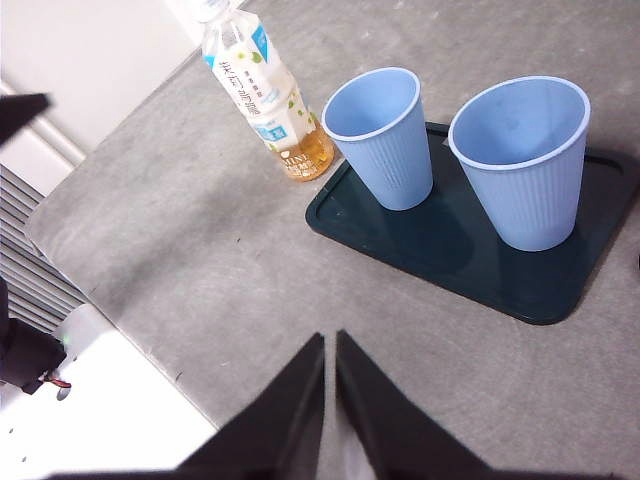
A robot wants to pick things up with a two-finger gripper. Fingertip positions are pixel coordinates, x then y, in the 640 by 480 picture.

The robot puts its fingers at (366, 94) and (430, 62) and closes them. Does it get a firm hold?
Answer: No

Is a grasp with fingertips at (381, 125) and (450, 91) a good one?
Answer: Yes

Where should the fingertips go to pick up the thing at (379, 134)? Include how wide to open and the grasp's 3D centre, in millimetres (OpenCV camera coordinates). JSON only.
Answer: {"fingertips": [[340, 169], [439, 117]], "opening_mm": 90, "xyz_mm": [51, -78, 373]}

